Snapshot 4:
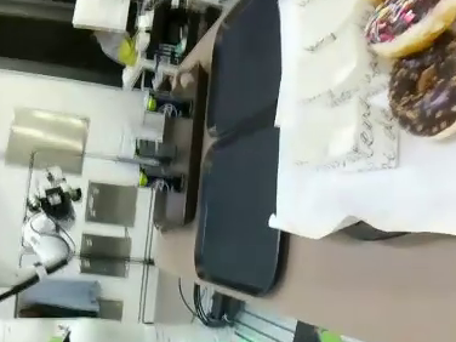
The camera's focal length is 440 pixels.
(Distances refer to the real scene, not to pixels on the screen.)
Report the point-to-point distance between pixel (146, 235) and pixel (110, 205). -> 0.366 metres
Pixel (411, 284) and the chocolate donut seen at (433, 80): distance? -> 0.173 metres
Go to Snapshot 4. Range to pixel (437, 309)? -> 0.323 metres
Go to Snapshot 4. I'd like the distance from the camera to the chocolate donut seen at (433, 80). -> 0.315 metres
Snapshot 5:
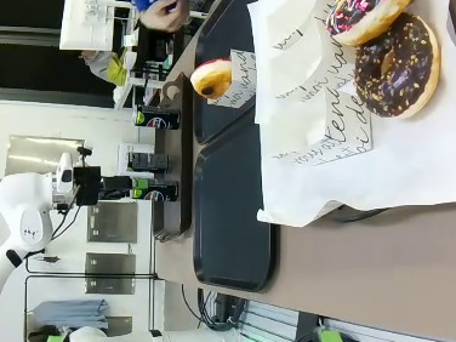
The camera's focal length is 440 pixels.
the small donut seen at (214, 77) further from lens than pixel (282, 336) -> nope
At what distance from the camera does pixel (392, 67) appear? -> 0.339 metres
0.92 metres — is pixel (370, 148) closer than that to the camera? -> yep
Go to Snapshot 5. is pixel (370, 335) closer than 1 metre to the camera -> yep
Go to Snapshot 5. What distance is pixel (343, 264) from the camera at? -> 0.444 metres
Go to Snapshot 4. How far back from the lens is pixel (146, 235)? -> 3.370 metres
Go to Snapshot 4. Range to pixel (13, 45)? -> 3.251 metres
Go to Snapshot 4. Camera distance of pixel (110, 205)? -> 3.295 metres
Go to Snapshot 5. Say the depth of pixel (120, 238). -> 3.302 metres
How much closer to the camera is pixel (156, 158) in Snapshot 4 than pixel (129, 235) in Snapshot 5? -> 2.226 metres
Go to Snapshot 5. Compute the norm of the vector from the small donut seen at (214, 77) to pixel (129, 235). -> 2.861 metres
